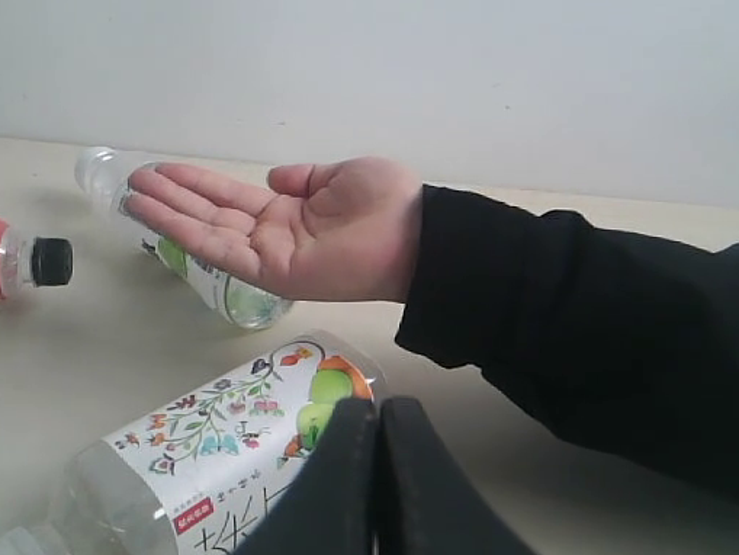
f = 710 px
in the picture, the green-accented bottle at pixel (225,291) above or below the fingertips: above
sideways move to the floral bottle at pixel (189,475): 63 mm left
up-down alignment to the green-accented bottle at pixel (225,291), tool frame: 96 mm down
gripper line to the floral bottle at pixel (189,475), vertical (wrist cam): 89 mm down
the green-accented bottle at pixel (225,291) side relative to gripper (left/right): left
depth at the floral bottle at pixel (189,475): 251 mm
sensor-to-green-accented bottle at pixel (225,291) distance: 417 mm
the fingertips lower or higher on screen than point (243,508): higher
